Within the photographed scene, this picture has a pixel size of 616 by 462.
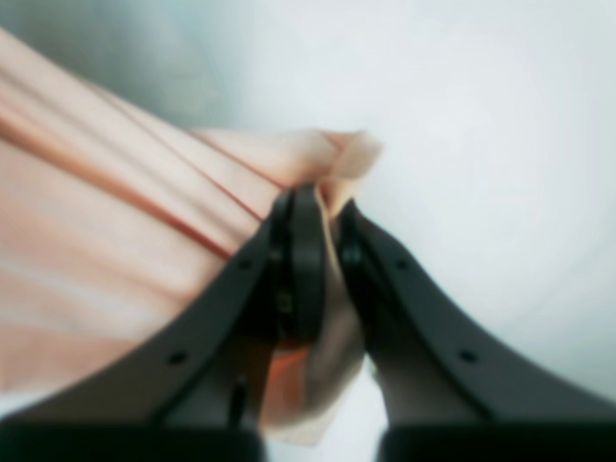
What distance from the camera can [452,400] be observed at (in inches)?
2.16

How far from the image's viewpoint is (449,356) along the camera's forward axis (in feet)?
0.192

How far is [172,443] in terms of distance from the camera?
0.132 feet

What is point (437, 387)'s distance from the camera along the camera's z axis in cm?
5.9

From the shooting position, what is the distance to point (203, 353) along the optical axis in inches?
2.41

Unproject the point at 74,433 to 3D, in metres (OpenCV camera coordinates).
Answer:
(-0.026, 0.022, 0.040)

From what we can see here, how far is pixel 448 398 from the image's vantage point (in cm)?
5.6

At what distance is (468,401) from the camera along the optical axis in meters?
0.051

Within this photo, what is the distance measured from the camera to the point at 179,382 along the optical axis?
0.055m

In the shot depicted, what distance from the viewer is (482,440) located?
1.52 inches
